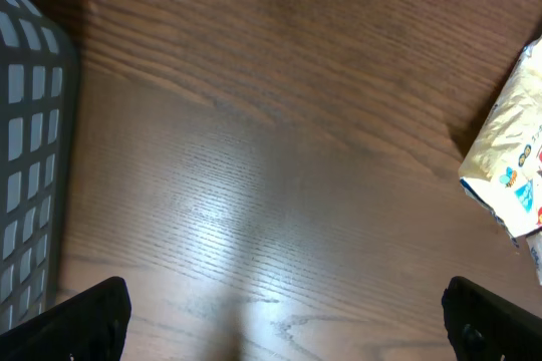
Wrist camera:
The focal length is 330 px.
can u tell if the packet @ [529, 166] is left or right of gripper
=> right
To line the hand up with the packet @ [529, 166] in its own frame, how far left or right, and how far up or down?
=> right: 20.2cm; down: 3.3cm
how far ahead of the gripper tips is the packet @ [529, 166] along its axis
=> 17.2cm
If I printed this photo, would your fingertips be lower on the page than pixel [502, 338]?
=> no
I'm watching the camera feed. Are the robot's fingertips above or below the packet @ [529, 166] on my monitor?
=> below
